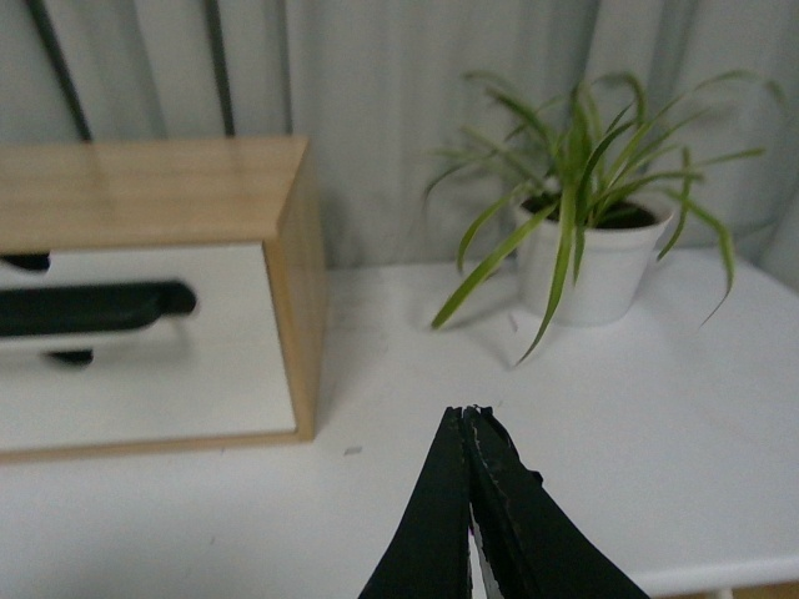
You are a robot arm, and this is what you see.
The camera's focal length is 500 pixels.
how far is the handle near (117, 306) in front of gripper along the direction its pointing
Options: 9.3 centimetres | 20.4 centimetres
20.4 centimetres
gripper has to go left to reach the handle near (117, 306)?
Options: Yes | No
Yes
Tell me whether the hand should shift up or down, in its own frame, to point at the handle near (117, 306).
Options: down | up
down
